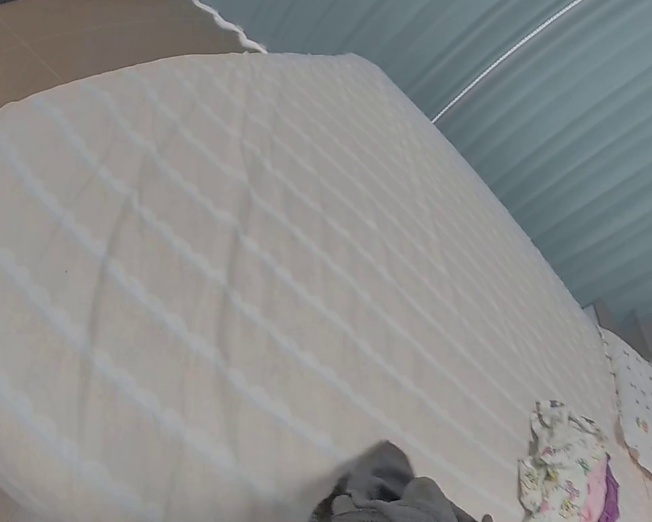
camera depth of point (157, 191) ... 433 millimetres
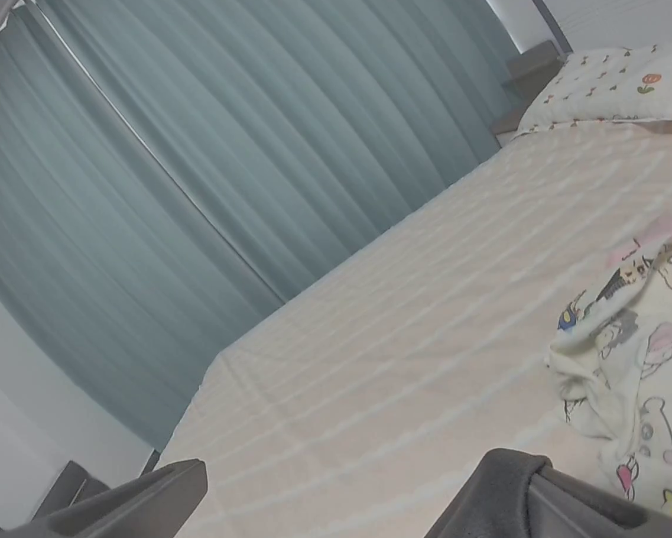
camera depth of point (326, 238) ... 1481 millimetres
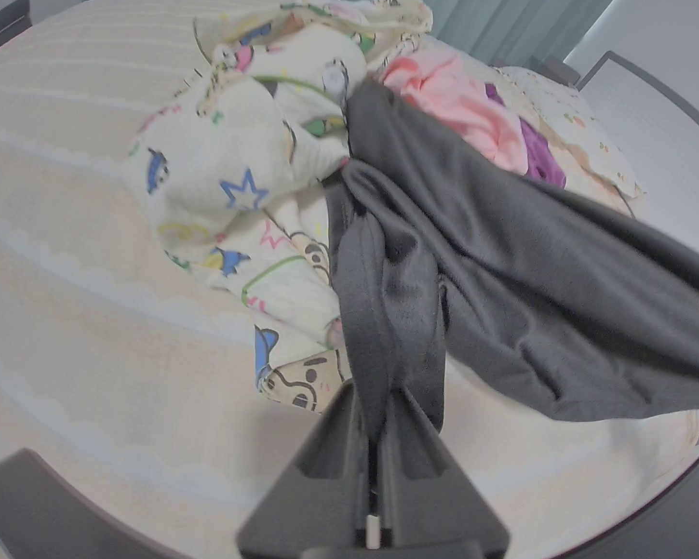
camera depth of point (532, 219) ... 108 millimetres
